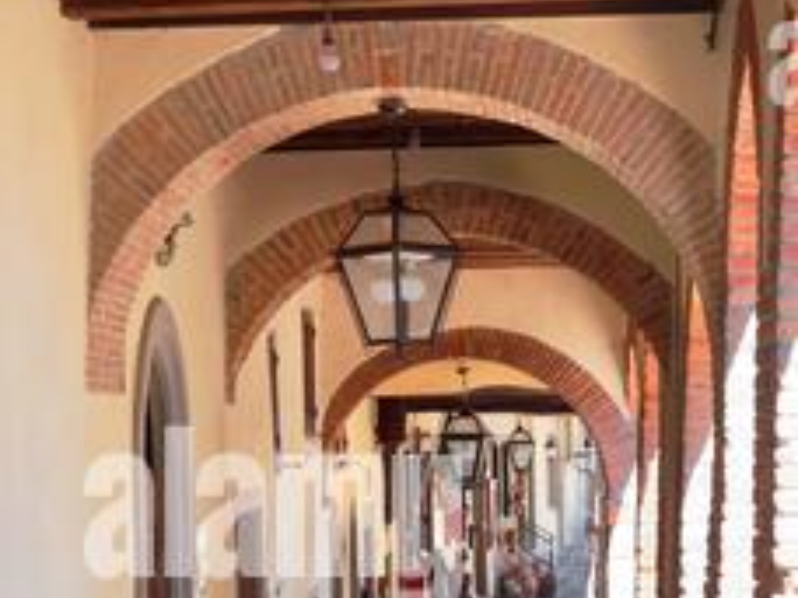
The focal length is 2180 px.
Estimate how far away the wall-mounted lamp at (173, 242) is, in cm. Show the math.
Endpoints: (190, 211), (157, 266)
Actual size ~ 28.7 cm
Size in the image = sqrt((190 - 157)**2 + (266 - 211)**2) = 64 px
Depth = focal length * actual size / size in the image = 2180 * 28.7 / 64 = 977.6 cm
